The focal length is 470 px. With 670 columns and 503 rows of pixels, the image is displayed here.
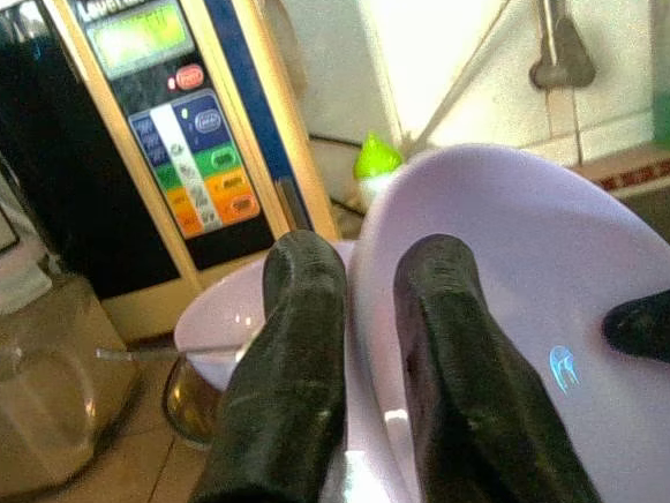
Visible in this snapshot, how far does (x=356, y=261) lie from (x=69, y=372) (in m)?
0.271

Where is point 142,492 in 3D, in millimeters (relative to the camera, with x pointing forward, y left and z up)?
(275, 115, -143)

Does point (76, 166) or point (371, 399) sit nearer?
point (371, 399)

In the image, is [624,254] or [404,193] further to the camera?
[624,254]

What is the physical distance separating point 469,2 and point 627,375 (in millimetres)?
427

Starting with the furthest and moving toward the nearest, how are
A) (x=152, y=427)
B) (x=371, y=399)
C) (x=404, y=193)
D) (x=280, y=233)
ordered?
(x=280, y=233) → (x=152, y=427) → (x=404, y=193) → (x=371, y=399)

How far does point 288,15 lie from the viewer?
453 mm

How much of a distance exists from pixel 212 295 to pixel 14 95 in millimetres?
204

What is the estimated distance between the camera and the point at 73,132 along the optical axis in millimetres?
343

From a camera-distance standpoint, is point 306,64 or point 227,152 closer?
point 227,152

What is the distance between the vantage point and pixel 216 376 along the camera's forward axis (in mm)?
272

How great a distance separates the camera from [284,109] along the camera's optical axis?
0.347 meters

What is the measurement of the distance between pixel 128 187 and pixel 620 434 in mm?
345

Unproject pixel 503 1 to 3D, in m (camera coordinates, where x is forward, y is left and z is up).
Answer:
(0.467, -0.171, 0.253)

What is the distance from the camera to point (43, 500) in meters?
0.297

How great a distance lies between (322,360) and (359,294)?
0.107ft

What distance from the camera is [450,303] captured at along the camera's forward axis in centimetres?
7.3

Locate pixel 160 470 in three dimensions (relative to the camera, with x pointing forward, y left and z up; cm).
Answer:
(28.8, 10.8, -13.6)

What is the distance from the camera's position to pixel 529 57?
490 mm

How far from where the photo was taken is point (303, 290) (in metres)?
0.079

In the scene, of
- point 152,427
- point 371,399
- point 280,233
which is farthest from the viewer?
point 280,233

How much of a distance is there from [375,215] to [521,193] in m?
0.073

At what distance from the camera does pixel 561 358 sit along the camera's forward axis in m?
0.166
